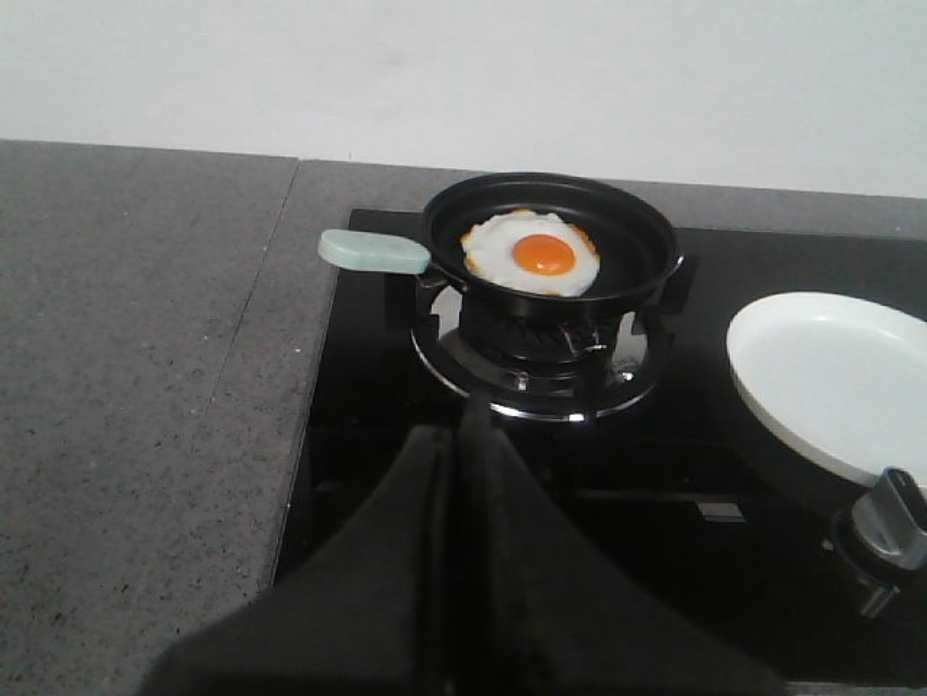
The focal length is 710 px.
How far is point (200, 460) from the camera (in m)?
0.40
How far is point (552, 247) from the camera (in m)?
0.45
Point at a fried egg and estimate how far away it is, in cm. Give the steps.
Location: (523, 250)
Opposite edges: (461, 239), (598, 262)
Span in pixels = sqrt((598 - 461)^2 + (262 - 239)^2) = 139 px
Physical span: about 9.0 cm
Distance from the camera = focal length * physical span / span in pixels = 710 * 9.0 / 139 = 46.0 cm
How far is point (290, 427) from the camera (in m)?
0.42
